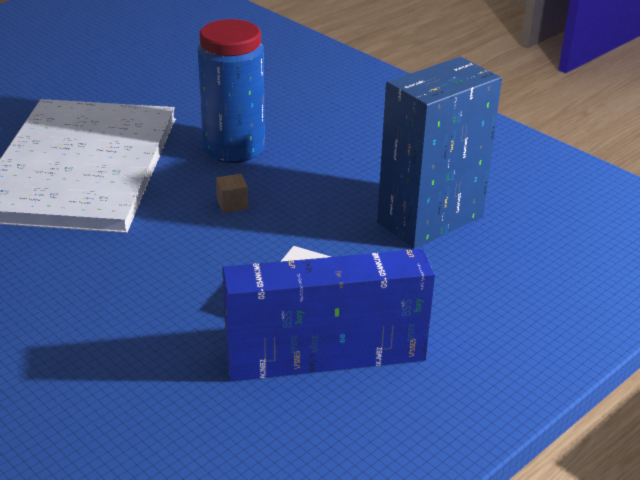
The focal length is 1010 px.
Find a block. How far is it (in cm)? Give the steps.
Location: (232, 193)
Edges: (229, 175), (234, 210)
Span in pixels = sqrt((234 - 229)^2 + (210 - 175)^2) = 35 px
Physical span ≈ 3.7 cm
Depth = focal length * physical span / span in pixels = 1010 * 3.7 / 35 = 106.8 cm
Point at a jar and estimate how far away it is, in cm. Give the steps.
Location: (232, 90)
Edges: (230, 19), (232, 162)
Span in pixels = sqrt((232 - 230)^2 + (162 - 19)^2) = 143 px
Physical span ≈ 15.5 cm
Depth = focal length * physical span / span in pixels = 1010 * 15.5 / 143 = 109.5 cm
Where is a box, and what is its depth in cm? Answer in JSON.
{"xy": [436, 149], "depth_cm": 94.4}
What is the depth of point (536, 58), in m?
3.55
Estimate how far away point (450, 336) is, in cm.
89.2
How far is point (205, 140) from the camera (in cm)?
112.1
